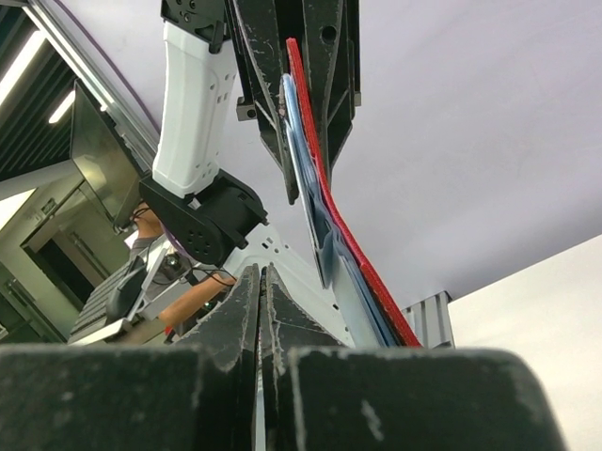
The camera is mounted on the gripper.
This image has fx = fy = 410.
Question: Which one's nearer, the point at (62, 42) or the point at (67, 316)?
A. the point at (67, 316)
B. the point at (62, 42)
Answer: B.

Question: From this vantage point, how far off is the point at (4, 229)?
A. 4.234m
B. 15.431m
C. 8.083m
Answer: A.

Question: Identify whichever of the point at (374, 47) and the point at (466, 284) lies farther from the camera.
A. the point at (374, 47)
B. the point at (466, 284)
Answer: B.

Question: Checking: how far is the point at (231, 220) from my camera right now?
A. 0.860m
B. 0.444m
C. 1.667m
D. 0.229m
Answer: B.

